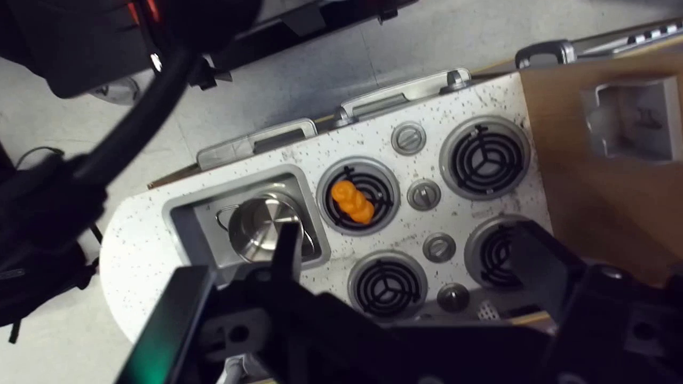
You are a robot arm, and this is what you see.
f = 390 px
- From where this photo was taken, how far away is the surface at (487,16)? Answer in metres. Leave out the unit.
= 1.084
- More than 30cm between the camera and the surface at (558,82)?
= Yes.
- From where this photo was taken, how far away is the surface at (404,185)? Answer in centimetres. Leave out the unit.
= 61.3
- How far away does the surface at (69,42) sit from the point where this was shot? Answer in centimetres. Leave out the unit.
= 48.9
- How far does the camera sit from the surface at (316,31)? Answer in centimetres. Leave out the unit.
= 107.1
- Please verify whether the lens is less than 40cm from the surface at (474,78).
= No.
